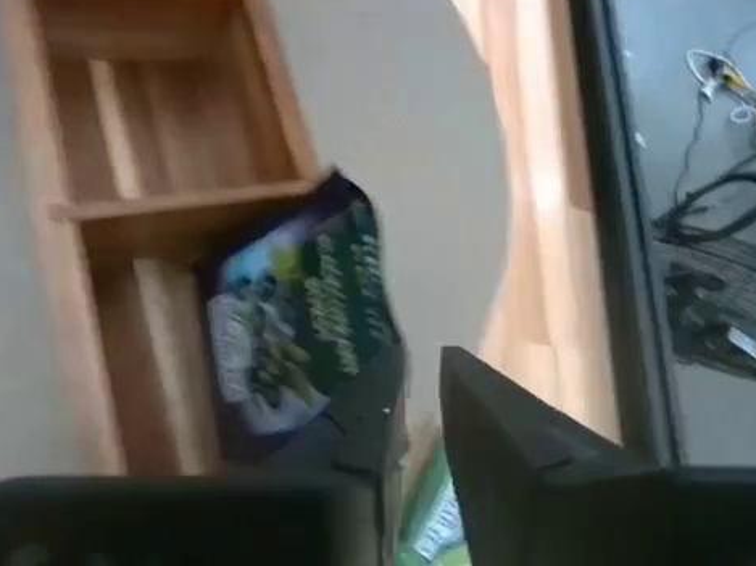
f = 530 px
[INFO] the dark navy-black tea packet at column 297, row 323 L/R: left
